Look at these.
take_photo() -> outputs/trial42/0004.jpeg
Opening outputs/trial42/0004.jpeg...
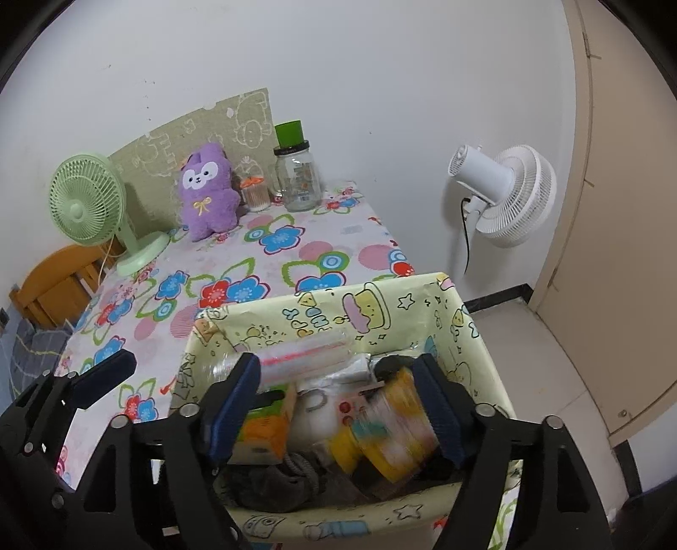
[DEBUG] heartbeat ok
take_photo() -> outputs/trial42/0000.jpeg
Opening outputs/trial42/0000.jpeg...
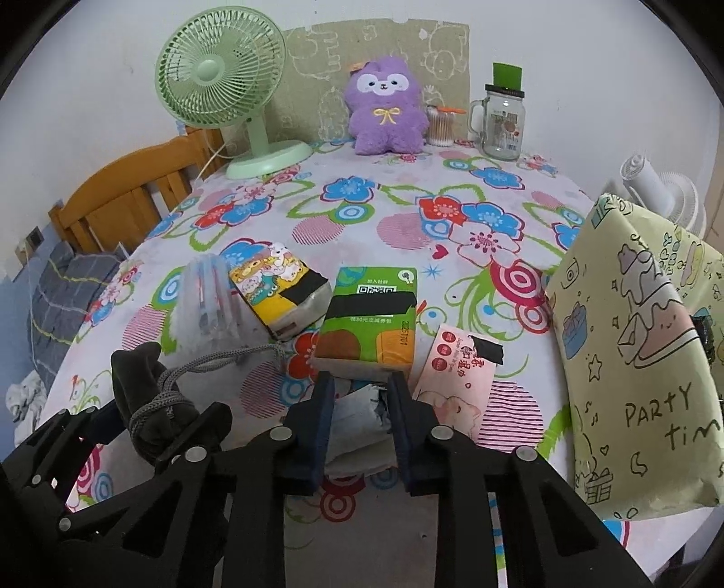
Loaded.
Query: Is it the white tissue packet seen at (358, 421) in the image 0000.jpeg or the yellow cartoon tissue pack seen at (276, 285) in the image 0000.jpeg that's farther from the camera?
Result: The yellow cartoon tissue pack.
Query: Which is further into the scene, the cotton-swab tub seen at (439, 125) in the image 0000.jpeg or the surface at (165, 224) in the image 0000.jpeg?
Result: The cotton-swab tub seen at (439, 125) in the image 0000.jpeg.
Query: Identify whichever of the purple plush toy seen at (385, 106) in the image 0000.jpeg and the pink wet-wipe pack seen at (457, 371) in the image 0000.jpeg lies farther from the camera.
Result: The purple plush toy.
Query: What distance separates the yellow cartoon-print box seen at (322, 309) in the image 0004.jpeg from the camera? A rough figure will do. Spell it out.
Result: One hundred eighty-nine millimetres.
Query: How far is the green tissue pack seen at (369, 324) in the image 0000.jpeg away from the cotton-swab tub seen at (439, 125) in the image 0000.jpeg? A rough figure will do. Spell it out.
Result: Four hundred sixty-nine millimetres.
